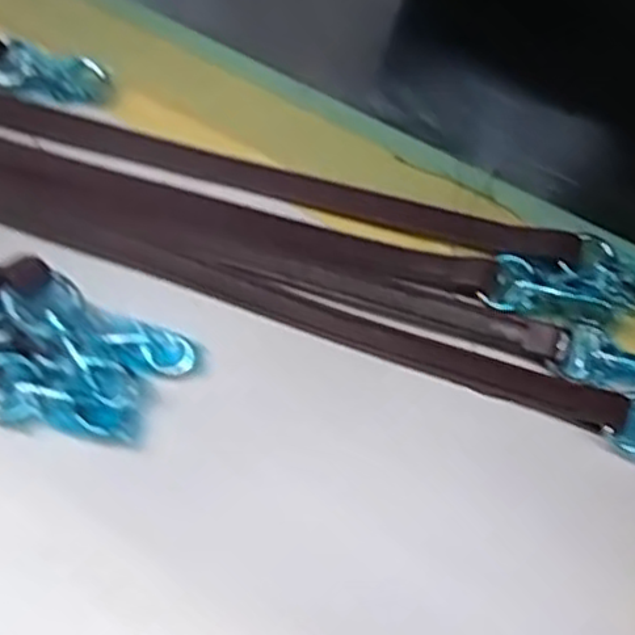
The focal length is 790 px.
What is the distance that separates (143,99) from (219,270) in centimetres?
8.3

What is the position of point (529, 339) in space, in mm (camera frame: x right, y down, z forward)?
(76, 7, 276)

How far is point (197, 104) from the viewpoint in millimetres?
341

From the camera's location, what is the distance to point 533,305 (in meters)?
0.280

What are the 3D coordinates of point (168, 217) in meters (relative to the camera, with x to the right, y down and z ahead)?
(-0.052, -0.036, 0.316)

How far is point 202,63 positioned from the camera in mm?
351

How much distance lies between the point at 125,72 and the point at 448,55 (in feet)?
0.526

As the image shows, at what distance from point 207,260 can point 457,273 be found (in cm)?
9.1

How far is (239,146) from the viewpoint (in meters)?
0.327

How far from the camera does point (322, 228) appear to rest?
0.309m

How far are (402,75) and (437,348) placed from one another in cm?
19.2

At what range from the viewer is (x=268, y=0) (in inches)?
16.49

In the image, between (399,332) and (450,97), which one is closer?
(399,332)

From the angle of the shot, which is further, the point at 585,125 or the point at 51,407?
the point at 585,125

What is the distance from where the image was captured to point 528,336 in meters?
0.277

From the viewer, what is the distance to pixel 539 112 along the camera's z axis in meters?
0.407

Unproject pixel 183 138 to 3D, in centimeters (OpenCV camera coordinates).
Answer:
(-4.9, -6.8, 33.4)

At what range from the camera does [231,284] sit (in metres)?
0.302

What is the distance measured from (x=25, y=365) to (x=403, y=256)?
133 mm

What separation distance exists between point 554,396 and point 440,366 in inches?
1.67
